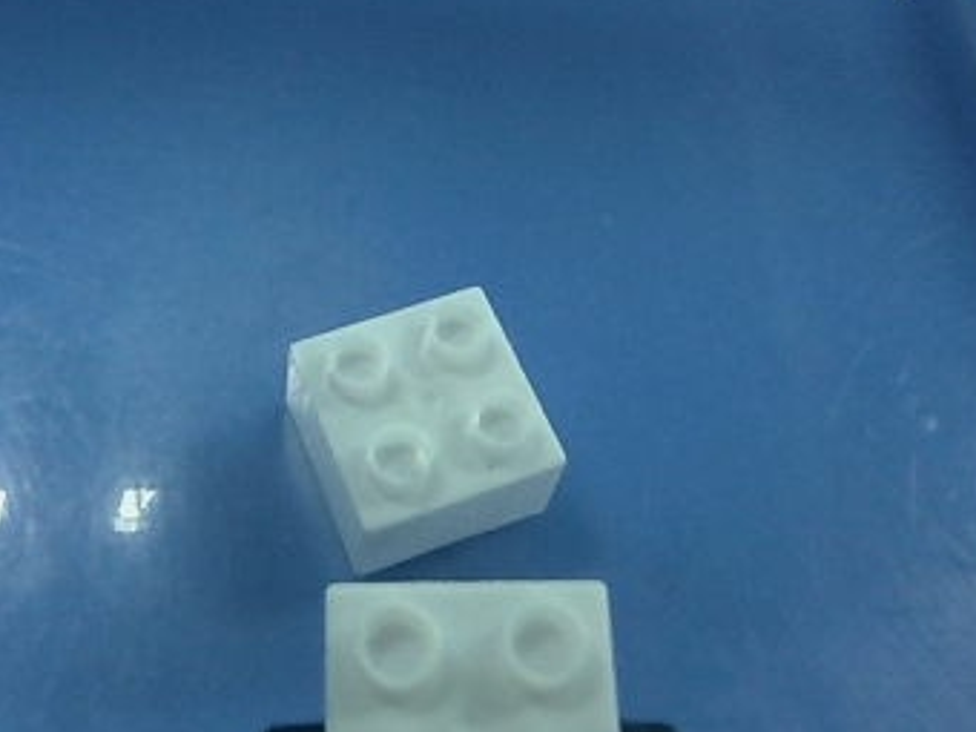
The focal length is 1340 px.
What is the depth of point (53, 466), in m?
0.21
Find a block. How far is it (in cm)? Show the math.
Pixel: (432, 443)
Edge pixels: (384, 314), (464, 538)
Apparent size = √((464 − 384)² + (538 − 314)²) = 238 px
Actual size ≈ 3.6 cm
Distance from the camera = focal length × actual size / apparent size = 1340 × 3.6 / 238 = 20.3 cm
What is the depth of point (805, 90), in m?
0.26
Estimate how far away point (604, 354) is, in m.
0.23
